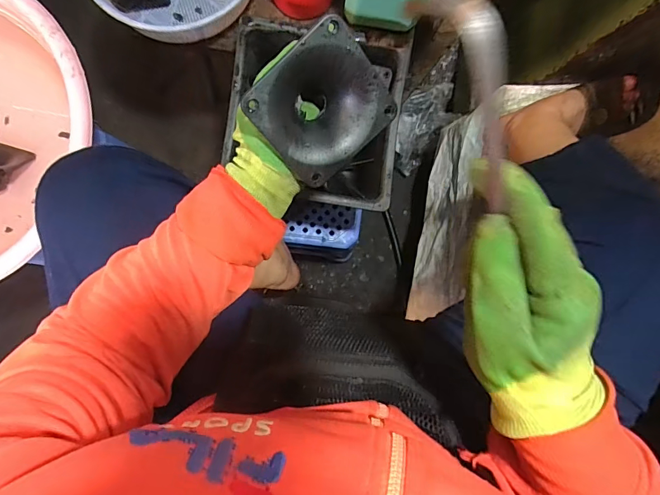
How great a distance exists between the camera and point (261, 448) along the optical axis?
0.663 ft

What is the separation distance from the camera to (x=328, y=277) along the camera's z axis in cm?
109.6

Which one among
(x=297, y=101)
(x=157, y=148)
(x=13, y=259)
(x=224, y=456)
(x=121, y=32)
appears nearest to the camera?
(x=224, y=456)

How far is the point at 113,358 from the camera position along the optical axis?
279 millimetres

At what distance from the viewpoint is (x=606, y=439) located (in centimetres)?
24.9

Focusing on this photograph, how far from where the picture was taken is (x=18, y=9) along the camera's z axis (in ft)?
1.57

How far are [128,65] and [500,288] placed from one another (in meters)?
1.04

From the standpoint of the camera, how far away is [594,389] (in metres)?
0.24

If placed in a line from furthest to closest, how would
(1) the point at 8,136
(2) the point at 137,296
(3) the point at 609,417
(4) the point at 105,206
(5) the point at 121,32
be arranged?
(5) the point at 121,32 → (1) the point at 8,136 → (4) the point at 105,206 → (2) the point at 137,296 → (3) the point at 609,417

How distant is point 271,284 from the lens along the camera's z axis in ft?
2.22

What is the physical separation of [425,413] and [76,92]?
530 millimetres

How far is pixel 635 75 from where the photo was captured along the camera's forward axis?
715 millimetres

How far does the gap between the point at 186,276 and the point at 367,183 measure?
43.7 cm

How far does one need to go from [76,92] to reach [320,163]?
37.1 centimetres

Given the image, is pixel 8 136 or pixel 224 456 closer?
pixel 224 456

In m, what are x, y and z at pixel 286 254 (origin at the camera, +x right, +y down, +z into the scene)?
(-0.078, 0.012, 0.712)

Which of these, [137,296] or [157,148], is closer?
[137,296]

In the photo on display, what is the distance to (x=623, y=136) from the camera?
2.487ft

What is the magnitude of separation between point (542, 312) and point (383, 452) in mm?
105

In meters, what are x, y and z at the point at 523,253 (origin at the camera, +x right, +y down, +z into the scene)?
(0.092, 0.003, 0.208)

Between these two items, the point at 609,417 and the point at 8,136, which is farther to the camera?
the point at 8,136

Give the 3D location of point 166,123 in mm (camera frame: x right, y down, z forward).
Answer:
(-439, -332, 1046)

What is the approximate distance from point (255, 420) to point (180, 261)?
0.14 m
